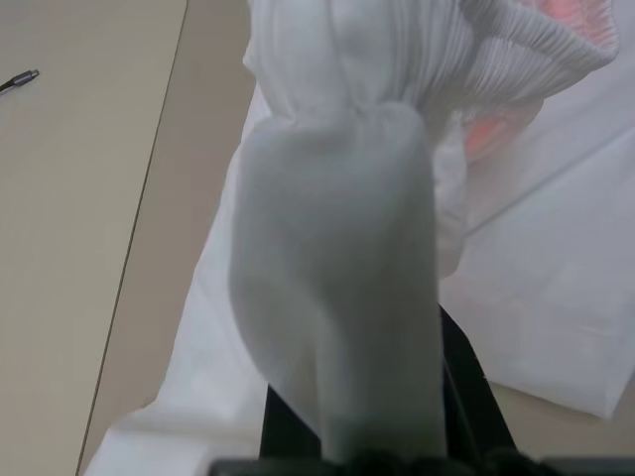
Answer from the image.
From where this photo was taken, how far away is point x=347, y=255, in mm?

The depth is 64 mm.

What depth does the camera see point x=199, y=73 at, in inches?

Around 13.2 in.

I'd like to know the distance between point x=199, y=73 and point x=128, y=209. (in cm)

About 13.5 cm apart.

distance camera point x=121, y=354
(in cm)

I'd say 23.1 cm.

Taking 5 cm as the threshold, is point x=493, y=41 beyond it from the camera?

yep

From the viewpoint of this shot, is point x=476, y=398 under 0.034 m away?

nope

